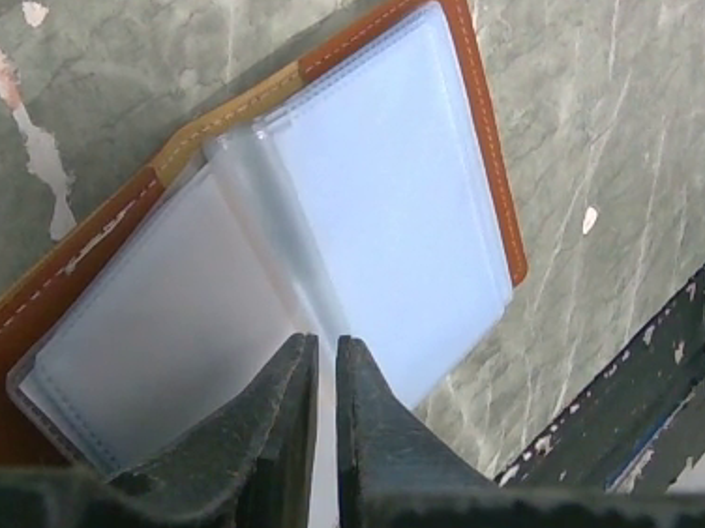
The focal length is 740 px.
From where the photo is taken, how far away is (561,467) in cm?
30.0

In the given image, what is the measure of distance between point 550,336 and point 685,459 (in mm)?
178

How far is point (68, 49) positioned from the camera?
5.14 inches

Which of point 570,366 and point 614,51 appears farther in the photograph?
point 570,366

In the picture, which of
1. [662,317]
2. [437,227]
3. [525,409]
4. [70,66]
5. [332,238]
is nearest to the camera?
[70,66]

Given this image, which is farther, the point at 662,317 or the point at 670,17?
the point at 662,317

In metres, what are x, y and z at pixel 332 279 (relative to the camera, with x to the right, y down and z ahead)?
(-0.005, 0.004, 0.172)

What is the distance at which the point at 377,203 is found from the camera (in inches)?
6.93

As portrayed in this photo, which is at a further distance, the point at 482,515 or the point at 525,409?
the point at 525,409

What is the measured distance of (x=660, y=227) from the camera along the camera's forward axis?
1.023ft

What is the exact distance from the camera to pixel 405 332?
0.19 m

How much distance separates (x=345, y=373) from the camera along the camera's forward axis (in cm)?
12.0

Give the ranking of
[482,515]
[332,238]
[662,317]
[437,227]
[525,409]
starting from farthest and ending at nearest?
1. [662,317]
2. [525,409]
3. [437,227]
4. [332,238]
5. [482,515]

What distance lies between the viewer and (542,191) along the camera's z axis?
9.59 inches

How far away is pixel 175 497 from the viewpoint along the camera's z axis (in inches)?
2.82

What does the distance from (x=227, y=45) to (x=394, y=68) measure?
0.131 feet

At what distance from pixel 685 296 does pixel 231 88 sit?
269mm

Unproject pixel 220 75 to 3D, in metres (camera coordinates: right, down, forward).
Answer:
(-0.027, -0.039, 0.152)

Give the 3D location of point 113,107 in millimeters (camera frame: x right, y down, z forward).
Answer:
(-45, -30, 139)

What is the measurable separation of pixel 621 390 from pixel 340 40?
0.737ft

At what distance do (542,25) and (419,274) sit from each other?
9.1 centimetres

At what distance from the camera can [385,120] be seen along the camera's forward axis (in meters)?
0.17

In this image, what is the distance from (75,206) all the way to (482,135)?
11.5 cm
